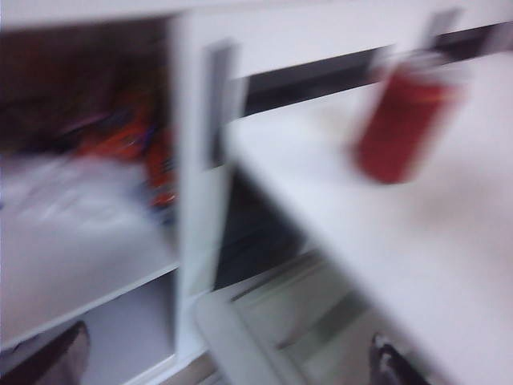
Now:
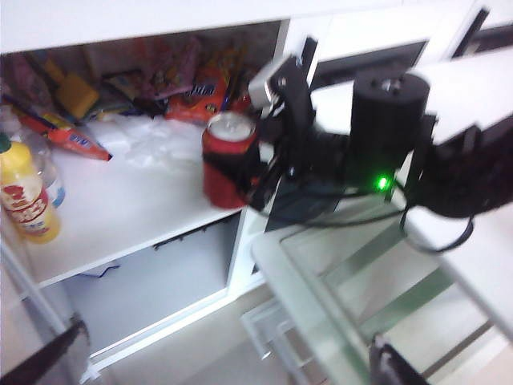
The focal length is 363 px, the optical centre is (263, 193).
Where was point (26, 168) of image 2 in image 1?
out of view
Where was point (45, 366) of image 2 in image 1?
on the gripper
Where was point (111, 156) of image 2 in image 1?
[1, 206]
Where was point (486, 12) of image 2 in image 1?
[460, 12]
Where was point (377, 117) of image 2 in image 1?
moved
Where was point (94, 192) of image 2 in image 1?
out of view
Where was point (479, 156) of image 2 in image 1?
moved
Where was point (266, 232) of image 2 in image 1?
[215, 290]
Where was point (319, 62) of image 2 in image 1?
[251, 76]
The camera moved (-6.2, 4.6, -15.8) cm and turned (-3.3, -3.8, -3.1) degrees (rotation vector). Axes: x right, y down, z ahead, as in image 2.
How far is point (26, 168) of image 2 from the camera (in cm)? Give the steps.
In image 1: out of view, so can't triangulate
Depth ≈ 50.8 cm
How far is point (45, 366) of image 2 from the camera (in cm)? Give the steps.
In image 1: it moves with the camera, so can't triangulate
Depth ≈ 7.8 cm
